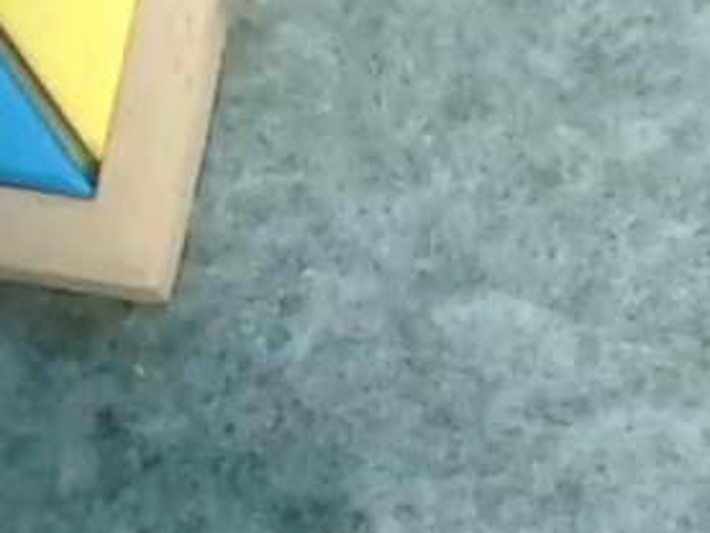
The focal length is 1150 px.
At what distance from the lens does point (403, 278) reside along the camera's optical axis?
138 mm

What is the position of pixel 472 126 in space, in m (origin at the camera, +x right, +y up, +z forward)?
(0.014, 0.017, 0.143)

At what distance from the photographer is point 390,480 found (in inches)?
5.19

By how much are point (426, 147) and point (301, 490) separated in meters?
0.044

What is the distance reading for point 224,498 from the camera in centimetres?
13.2

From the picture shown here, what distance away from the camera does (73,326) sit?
5.39 inches

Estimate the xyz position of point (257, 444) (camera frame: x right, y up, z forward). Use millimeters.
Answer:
(-11, -21, 133)

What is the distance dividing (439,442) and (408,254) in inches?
0.90

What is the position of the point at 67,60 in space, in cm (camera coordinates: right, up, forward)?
(-3.3, 2.3, 13.7)

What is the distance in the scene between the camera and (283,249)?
139 mm

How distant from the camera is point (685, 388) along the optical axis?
0.134 meters

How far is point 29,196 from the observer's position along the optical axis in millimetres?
134

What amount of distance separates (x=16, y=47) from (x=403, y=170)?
4.7 cm

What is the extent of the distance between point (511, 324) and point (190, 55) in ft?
0.160

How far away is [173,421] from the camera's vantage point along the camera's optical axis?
0.134 meters

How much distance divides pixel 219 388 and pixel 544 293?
40 millimetres

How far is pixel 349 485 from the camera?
0.433 feet

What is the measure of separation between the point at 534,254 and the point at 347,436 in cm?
3.1
